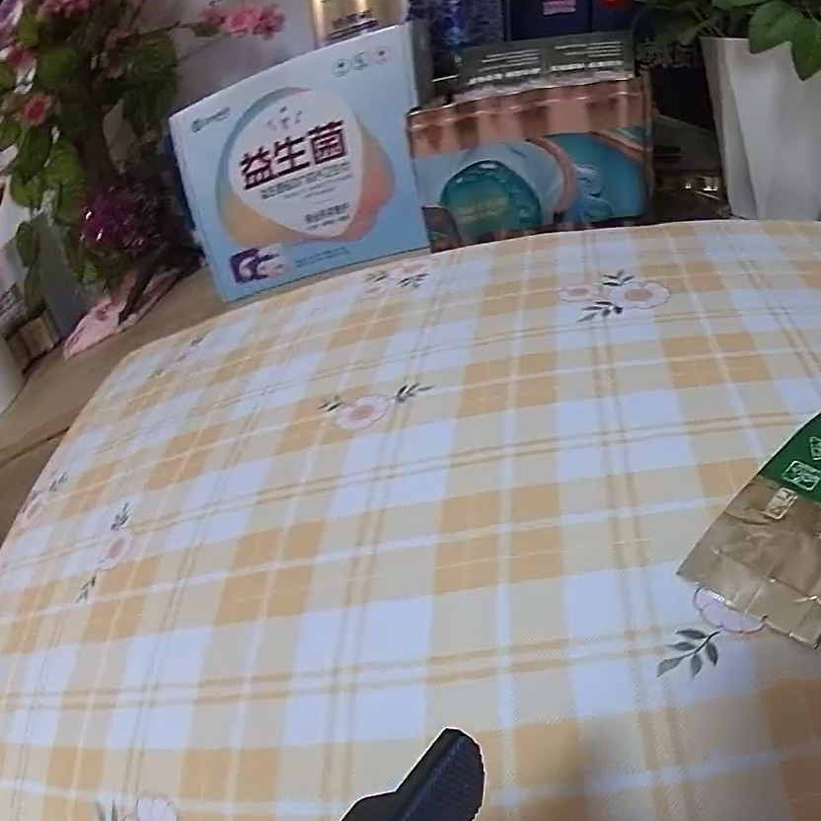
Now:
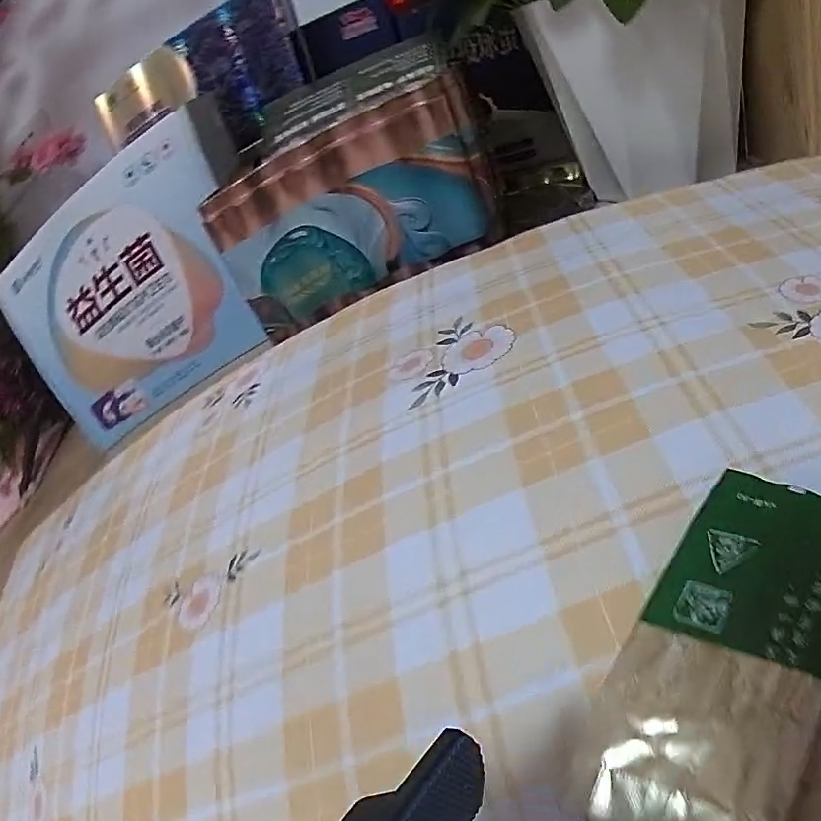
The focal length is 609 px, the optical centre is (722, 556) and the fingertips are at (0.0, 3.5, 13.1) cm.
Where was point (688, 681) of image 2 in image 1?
[787, 513]
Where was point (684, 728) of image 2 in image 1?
[779, 539]
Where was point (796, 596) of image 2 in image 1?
out of view
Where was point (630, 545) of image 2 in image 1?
[751, 437]
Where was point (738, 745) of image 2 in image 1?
[815, 554]
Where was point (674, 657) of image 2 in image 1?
[779, 498]
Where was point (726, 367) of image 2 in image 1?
out of view
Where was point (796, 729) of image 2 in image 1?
out of view
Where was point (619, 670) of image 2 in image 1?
[736, 503]
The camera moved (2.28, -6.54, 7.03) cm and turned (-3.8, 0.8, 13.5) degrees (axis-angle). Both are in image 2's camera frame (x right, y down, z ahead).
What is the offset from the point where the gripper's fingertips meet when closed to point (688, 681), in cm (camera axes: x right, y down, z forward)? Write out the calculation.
In image 1: (787, 513)
Lens distortion: small
Corrected for the turn = (787, 513) rotated by (3.8, -0.8, -13.5) degrees = (762, 459)
Disparity in y = 459 - 681 = -222 px
Pixels from centre = 459 - 556 = -97 px
Depth = (focal length * move down - pixels from centre * move ahead) / disparity = (609 * (-6.54) - (-97) * 7.03) / (-222) = (-3982.86 - (-681.91)) / (-222) = -3300.95 / (-222) = 14.9 cm
Right of the camera = (x - centre x) * depth / focal length = (688 - 722) * 14.9 / 609 = -0.8 cm
Down from the camera = (y - centre y) * depth / focal length = (681 - 556) * 14.9 / 609 = 3.1 cm
From the fingertips = (right, down, depth) - fingertips = (-0.8, 3.1, 14.9) - (0.0, 3.5, 13.1) = (-0.8, -0.4, 1.8) cm
Would the fingertips close on that exact spot? no
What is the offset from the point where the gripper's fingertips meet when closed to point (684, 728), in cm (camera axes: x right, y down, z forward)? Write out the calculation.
In image 1: (779, 539)
Lens distortion: small
Corrected for the turn = (779, 539) rotated by (3.8, -0.8, -13.5) degrees = (760, 487)
Disparity in y = 487 - 728 = -241 px
Pixels from centre = 487 - 556 = -69 px
Depth = (focal length * move down - pixels from centre * move ahead) / disparity = (609 * (-6.54) - (-69) * 7.03) / (-241) = (-3982.86 - (-485.07)) / (-241) = -3497.79 / (-241) = 14.5 cm
Right of the camera = (x - centre x) * depth / focal length = (684 - 722) * 14.5 / 609 = -0.9 cm
Down from the camera = (y - centre y) * depth / focal length = (728 - 556) * 14.5 / 609 = 4.1 cm
From the fingertips = (right, down, depth) - fingertips = (-0.9, 4.1, 14.5) - (0.0, 3.5, 13.1) = (-0.9, 0.6, 1.4) cm
Would the fingertips close on that exact spot? maybe
